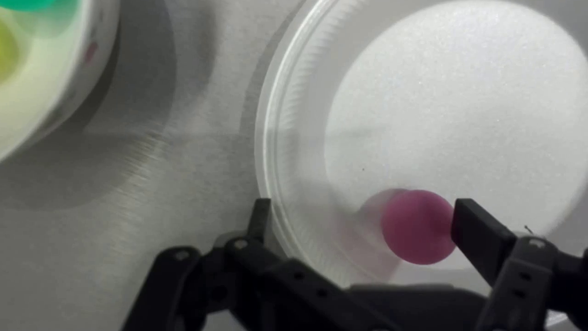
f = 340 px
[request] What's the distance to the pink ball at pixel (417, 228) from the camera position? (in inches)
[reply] 7.1 inches.
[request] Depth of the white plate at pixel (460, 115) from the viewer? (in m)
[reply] 0.194 meters.
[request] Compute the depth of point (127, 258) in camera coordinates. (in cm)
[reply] 21.8 centimeters.
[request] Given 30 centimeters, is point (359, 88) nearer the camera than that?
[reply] Yep.
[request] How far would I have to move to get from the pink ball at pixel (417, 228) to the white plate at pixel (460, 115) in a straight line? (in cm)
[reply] 7.0 centimeters.
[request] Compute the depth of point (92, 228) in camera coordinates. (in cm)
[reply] 21.4 centimeters.
